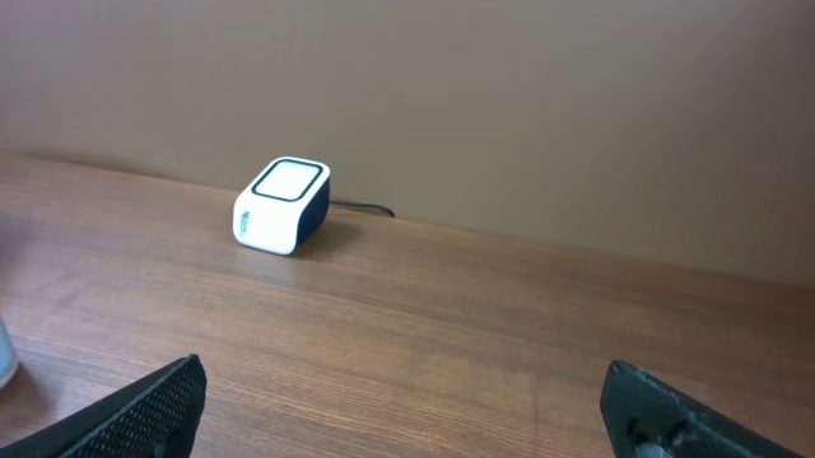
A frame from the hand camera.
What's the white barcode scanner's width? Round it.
11 cm

